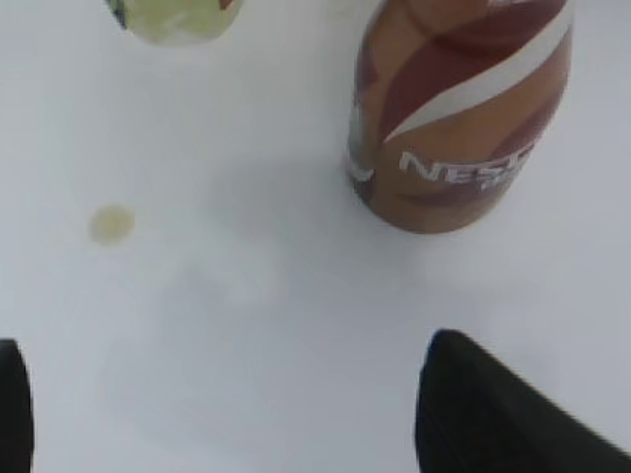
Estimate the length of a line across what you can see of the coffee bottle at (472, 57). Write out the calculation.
Real size ≈ 5.1 cm
Endpoints: (367, 29), (566, 82)
Size in the image = √((566 - 367)² + (82 - 29)²) = 206 px
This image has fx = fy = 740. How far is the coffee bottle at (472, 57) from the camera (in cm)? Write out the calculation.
Distance from the camera = focal length · real size / size in the image = 740 · 5.1 / 206 = 18.3 cm
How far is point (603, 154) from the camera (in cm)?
26.1
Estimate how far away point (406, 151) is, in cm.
20.5
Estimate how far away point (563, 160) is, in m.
0.262
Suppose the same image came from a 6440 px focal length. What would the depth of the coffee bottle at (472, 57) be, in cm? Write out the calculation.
Distance from the camera = focal length · real size / size in the image = 6440 · 5.1 / 206 = 159.4 cm
